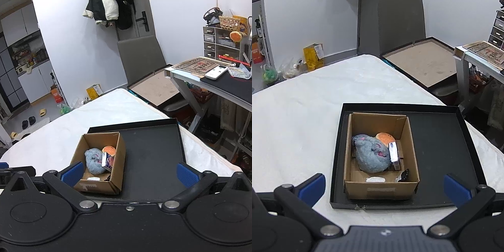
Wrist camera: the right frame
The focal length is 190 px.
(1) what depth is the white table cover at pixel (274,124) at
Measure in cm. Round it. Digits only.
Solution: 57
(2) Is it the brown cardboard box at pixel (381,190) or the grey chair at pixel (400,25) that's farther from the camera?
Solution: grey chair
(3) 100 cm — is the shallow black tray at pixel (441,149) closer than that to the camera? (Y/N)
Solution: Y
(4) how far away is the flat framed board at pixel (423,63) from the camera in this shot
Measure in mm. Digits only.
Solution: 881
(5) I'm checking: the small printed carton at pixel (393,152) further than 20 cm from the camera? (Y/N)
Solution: Y
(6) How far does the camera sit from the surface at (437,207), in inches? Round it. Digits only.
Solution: 16
